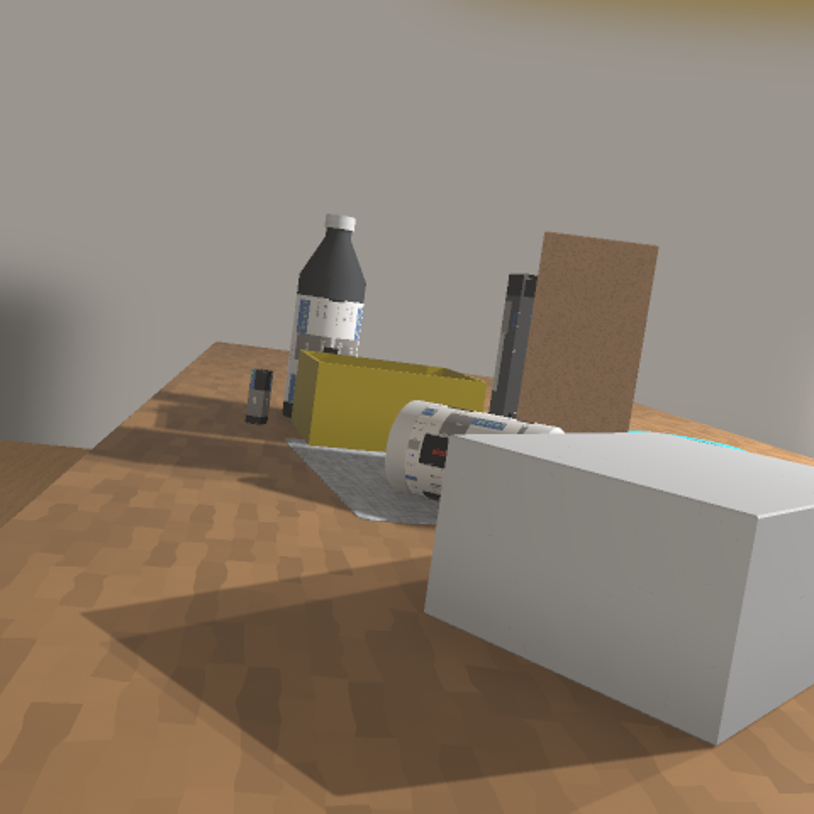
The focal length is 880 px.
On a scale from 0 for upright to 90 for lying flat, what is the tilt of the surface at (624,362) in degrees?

0

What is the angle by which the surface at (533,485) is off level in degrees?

90

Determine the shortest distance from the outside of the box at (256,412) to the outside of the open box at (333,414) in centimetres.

2.5

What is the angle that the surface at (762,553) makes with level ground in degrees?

90

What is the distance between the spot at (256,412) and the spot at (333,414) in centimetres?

10.8

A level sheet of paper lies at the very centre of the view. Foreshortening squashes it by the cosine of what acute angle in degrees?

84

